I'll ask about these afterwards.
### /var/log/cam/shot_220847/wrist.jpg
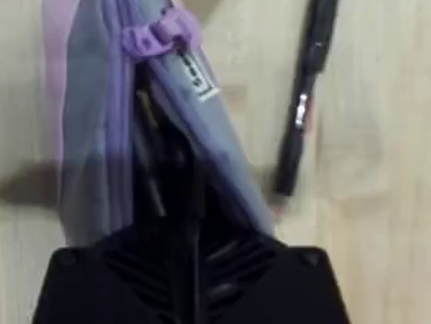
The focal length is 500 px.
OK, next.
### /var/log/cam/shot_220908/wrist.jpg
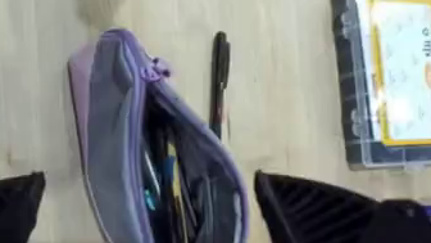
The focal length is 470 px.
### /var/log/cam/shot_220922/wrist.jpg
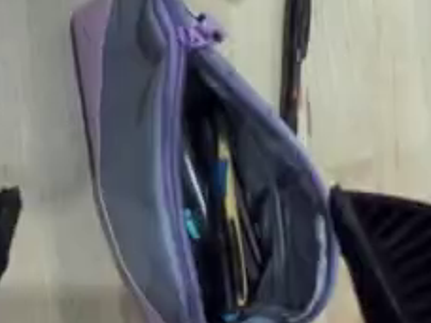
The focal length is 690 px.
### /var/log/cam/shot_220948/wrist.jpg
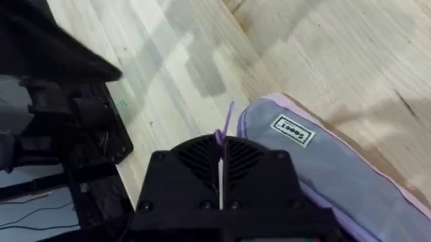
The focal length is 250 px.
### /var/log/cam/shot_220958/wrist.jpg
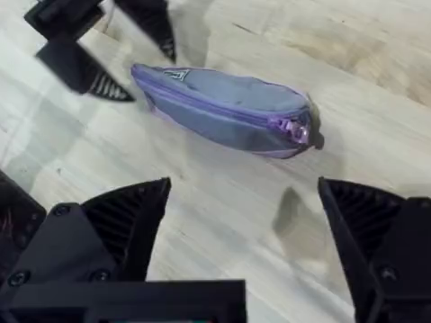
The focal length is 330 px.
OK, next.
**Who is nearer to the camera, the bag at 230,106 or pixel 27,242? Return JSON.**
{"estimate": "bag at 230,106"}

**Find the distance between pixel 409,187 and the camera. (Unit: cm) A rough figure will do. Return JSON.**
{"estimate_cm": 33}

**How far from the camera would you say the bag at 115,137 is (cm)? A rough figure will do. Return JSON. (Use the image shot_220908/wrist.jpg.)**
{"estimate_cm": 35}

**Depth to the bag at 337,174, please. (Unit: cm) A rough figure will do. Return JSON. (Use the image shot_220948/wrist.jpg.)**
{"estimate_cm": 22}

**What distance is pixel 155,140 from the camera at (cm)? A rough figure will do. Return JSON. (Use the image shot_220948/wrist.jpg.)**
{"estimate_cm": 43}

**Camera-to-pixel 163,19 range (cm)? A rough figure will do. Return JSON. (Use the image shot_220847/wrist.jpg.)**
{"estimate_cm": 20}

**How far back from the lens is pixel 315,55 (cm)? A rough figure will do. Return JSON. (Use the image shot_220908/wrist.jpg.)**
{"estimate_cm": 53}

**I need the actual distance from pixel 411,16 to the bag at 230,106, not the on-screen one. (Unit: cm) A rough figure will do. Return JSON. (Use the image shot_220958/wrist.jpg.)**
{"estimate_cm": 23}

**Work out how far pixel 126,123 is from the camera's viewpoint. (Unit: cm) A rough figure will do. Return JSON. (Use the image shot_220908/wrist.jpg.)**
{"estimate_cm": 34}

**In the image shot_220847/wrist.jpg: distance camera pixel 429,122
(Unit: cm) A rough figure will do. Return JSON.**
{"estimate_cm": 31}

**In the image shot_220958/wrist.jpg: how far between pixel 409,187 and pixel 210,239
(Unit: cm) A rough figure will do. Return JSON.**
{"estimate_cm": 24}

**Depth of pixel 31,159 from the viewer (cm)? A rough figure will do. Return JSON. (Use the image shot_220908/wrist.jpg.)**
{"estimate_cm": 39}

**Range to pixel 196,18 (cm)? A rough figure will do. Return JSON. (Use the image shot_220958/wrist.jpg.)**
{"estimate_cm": 45}

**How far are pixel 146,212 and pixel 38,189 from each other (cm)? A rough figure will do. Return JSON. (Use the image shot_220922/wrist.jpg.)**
{"estimate_cm": 8}

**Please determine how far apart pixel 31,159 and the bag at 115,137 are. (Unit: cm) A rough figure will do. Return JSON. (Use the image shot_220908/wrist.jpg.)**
{"estimate_cm": 9}

